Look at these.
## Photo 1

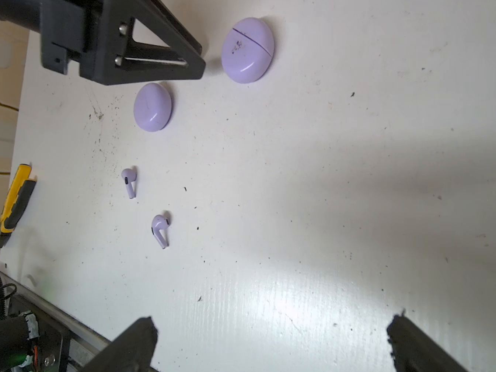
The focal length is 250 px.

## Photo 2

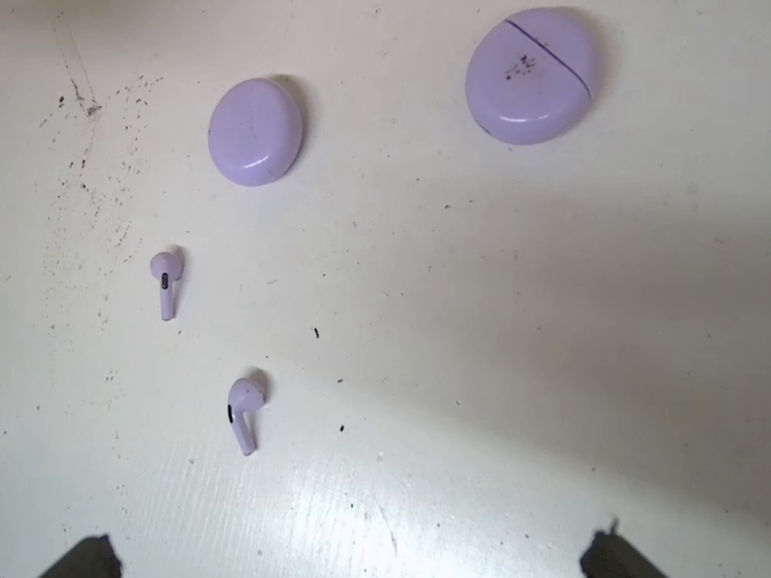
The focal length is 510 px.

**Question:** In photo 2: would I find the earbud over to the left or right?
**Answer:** left

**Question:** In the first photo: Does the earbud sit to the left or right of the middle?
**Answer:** left

